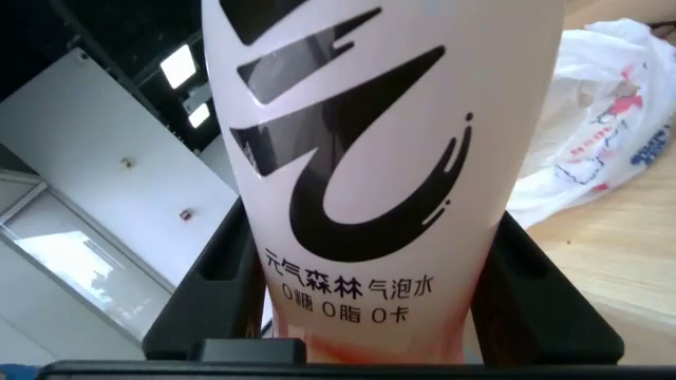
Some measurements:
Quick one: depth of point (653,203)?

Measured from the camera, point (653,203) is 33.1 centimeters away.

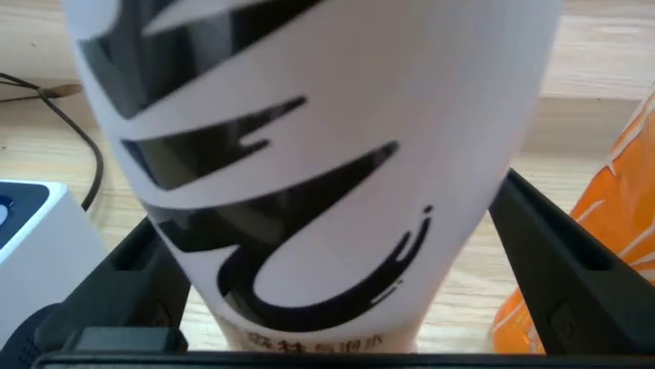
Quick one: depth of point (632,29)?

Measured from the camera, point (632,29) is 32.3 centimeters away.

